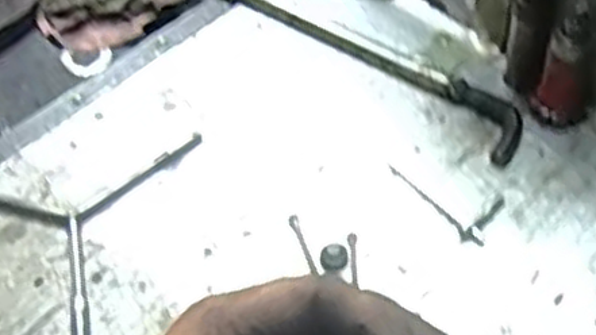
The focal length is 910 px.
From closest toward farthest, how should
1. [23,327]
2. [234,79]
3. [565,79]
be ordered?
[23,327]
[565,79]
[234,79]

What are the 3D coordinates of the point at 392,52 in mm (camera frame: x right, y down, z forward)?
(91, -111, 866)

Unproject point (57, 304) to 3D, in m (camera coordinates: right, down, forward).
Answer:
(-0.188, 0.108, 0.727)

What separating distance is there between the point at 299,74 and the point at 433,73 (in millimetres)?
127

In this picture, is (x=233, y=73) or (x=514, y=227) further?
(x=233, y=73)

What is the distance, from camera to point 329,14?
91.6 cm

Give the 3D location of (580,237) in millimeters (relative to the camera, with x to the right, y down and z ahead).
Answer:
(232, 57, 737)

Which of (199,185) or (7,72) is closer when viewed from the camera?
(199,185)

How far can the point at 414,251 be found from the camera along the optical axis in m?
0.739

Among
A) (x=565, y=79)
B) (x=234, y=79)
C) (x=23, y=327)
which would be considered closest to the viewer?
(x=23, y=327)

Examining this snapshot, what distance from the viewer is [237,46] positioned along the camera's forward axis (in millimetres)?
892

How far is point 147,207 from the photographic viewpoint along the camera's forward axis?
0.778 m

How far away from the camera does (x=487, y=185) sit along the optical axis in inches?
30.48

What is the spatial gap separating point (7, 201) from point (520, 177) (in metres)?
0.439

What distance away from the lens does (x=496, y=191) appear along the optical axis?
76.9 centimetres

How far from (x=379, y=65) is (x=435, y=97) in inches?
2.54

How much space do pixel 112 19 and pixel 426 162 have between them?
362 millimetres

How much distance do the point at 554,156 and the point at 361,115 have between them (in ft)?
0.580

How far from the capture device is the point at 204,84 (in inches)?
34.14

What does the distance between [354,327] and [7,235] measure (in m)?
0.554

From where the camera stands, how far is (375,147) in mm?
805

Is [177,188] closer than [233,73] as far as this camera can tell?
Yes

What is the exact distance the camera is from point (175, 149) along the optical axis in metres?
0.815
